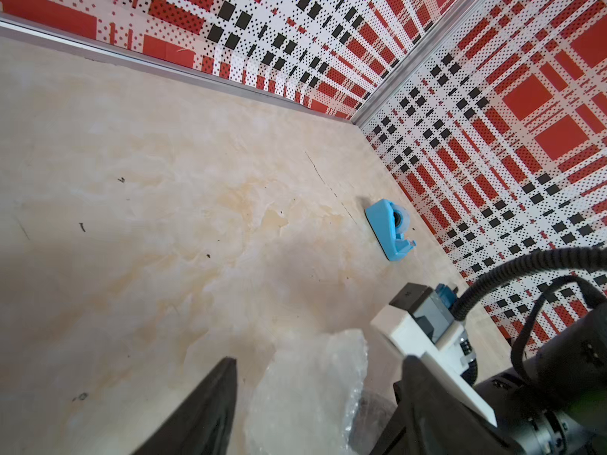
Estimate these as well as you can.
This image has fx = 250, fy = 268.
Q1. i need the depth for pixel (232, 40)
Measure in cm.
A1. around 39.8 cm

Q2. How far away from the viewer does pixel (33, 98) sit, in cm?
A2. around 20.0 cm

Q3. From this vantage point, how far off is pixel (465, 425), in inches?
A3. around 2.5 in

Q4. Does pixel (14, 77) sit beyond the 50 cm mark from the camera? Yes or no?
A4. no

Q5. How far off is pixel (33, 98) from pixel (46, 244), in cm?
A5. around 11.9 cm

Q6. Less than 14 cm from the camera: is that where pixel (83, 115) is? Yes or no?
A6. no

